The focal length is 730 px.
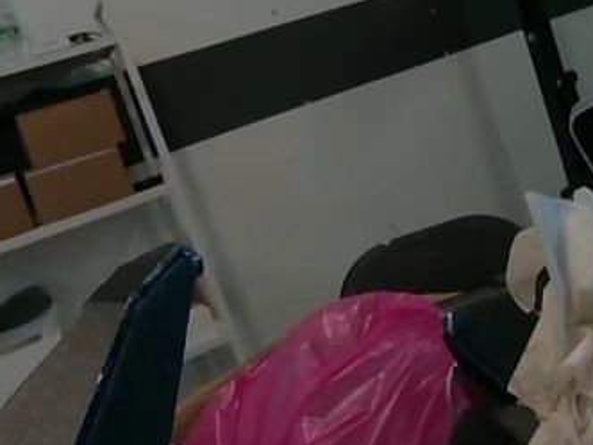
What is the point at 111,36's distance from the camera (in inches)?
53.10

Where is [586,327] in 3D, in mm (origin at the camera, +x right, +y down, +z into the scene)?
(37, 13, 92)

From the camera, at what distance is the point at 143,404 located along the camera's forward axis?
0.281 ft

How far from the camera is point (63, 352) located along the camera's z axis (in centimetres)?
8.4

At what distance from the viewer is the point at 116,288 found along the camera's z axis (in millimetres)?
97

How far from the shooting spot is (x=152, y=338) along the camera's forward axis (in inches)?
3.53

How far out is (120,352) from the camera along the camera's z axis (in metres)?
0.08

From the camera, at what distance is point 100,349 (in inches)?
3.22

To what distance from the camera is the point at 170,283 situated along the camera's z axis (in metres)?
0.10

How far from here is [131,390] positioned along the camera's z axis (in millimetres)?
82
